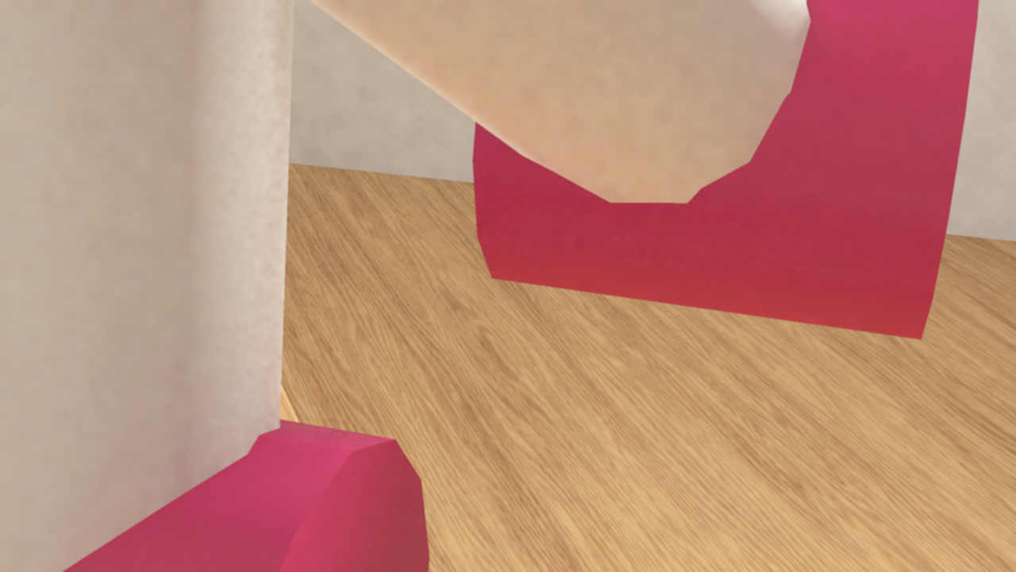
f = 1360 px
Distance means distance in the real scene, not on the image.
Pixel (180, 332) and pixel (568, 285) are 16 cm apart.
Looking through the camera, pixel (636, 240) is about 32 cm away.
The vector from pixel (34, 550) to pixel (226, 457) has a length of 3 cm.
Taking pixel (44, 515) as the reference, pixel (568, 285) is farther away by 15 cm.
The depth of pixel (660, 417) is 193 cm.
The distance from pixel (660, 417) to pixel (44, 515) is 176 cm.
